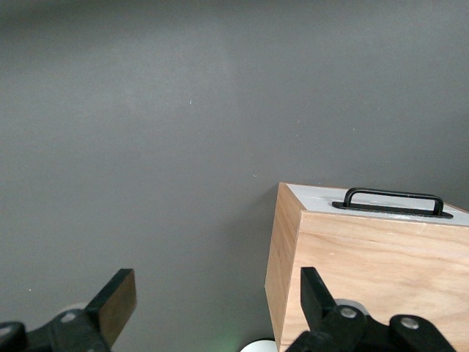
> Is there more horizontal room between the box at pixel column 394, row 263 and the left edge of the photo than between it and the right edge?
yes
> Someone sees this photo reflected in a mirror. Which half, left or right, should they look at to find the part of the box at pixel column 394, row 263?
left
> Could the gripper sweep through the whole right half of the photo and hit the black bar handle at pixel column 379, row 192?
yes
